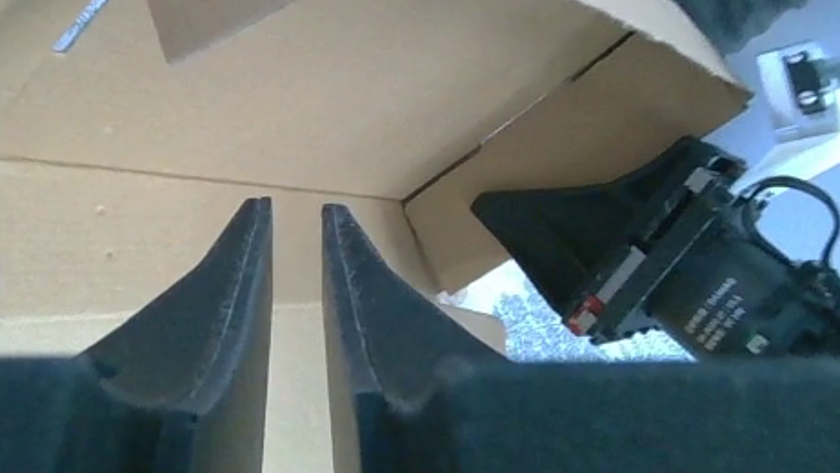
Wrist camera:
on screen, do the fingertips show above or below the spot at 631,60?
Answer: The fingertips appear below the spot at 631,60 in the shot.
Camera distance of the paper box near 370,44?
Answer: Roughly 0.296 meters from the viewpoint.
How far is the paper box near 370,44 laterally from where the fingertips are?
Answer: Close to 0.024 meters right.
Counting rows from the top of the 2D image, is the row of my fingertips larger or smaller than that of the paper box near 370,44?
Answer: The row number is larger for the fingertips.
